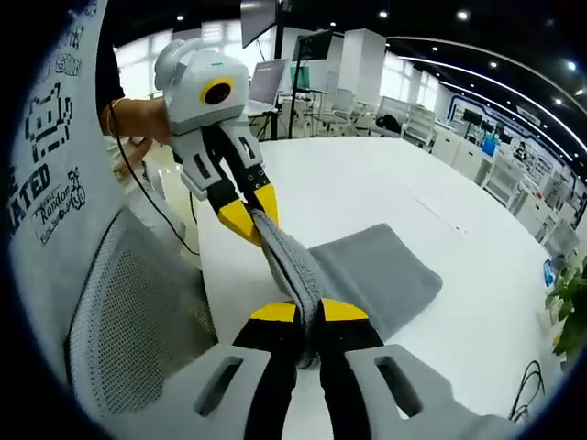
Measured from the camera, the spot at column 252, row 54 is 3.19 m away.
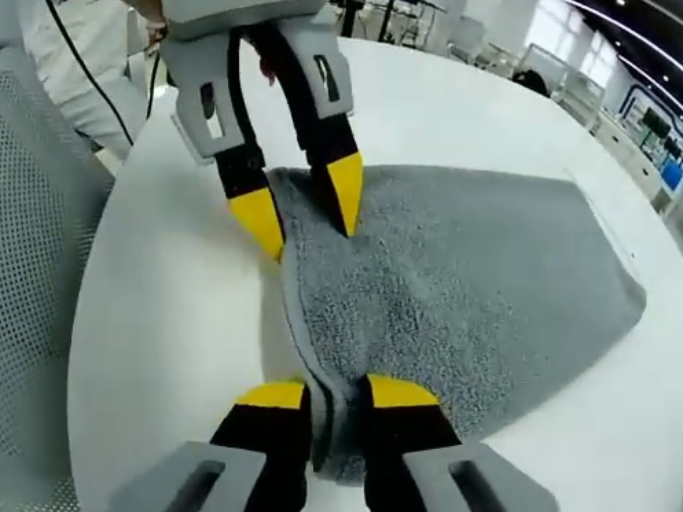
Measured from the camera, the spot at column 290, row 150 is 0.22 m away.
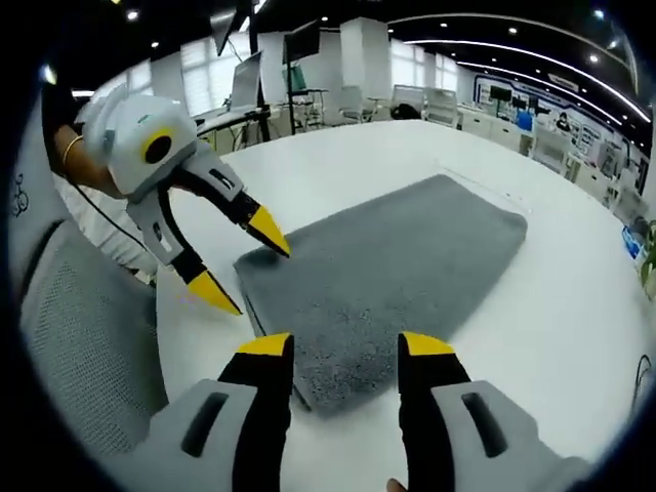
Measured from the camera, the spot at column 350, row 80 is 3.56 m away.
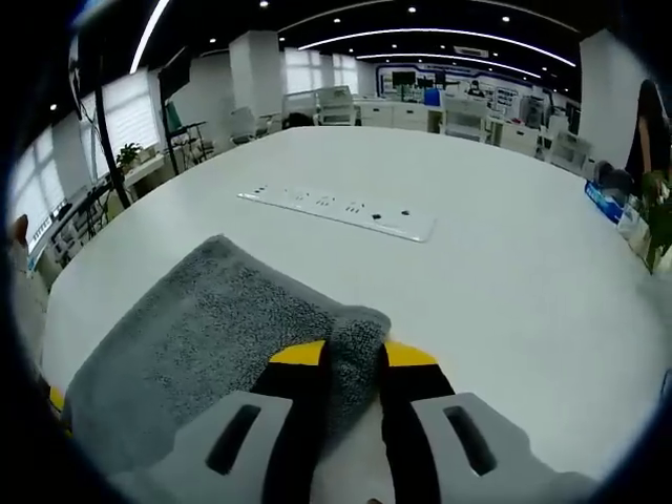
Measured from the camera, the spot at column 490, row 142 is 1.83 m away.
